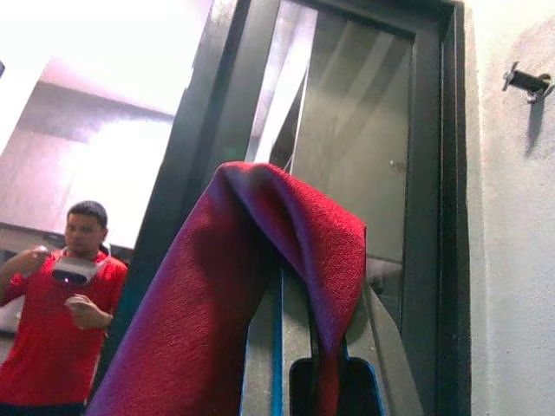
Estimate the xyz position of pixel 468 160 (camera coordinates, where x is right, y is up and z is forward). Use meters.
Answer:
(0.395, 0.089, 0.723)

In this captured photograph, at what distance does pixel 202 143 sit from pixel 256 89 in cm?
17.8

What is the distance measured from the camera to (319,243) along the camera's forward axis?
7.5 cm

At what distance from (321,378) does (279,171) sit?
4.8 cm

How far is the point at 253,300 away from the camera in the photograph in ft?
0.28

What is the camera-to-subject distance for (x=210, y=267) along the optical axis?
0.282ft

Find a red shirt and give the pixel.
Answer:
(52, 346)

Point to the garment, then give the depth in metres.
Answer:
(217,311), 0.080 metres

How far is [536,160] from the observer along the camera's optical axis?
58.1cm

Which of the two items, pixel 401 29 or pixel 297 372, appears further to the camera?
pixel 401 29

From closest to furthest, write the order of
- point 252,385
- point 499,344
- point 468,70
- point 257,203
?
point 252,385 → point 257,203 → point 499,344 → point 468,70

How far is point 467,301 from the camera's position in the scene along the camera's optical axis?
639 millimetres

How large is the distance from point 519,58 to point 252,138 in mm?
559

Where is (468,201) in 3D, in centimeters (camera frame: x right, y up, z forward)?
(37.8, 0.5, 69.2)

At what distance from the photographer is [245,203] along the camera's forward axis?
89mm

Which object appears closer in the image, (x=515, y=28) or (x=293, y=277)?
(x=293, y=277)

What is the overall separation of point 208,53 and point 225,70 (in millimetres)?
46

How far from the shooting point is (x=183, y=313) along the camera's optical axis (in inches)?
3.07

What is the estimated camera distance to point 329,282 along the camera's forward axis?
0.233 feet
